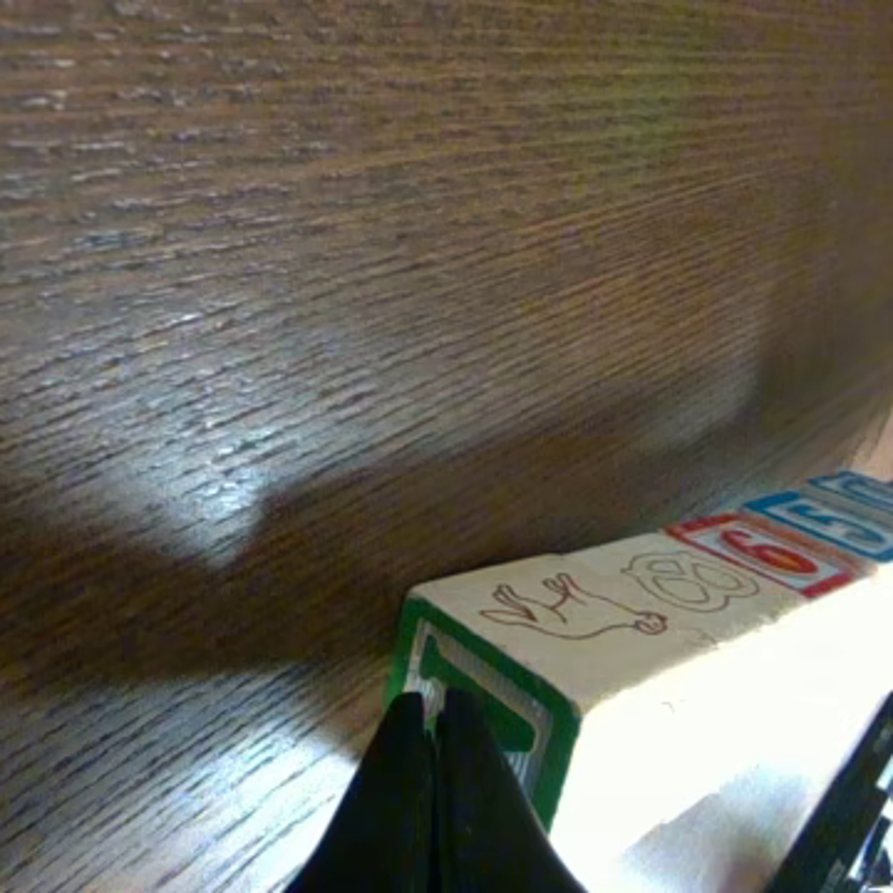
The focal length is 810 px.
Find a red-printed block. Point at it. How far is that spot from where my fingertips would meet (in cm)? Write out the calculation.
Where the fingertips would meet: at (435, 733), depth ≈ 9.5 cm
Red-printed block: at (775, 554), depth ≈ 13.9 cm
Forward = object depth - fingertip depth = 13.9 - 9.5 = 4.4 cm
Right of the fingertips ≈ 5.8 cm
Down from the fingertips ≈ -1.5 cm
Distance = √(forward² + right² + down²) = √(4.4² + 5.8² + (-1.5)²) = 7.4 cm
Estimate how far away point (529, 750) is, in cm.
9.0
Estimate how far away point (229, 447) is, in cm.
7.8
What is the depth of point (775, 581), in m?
0.128
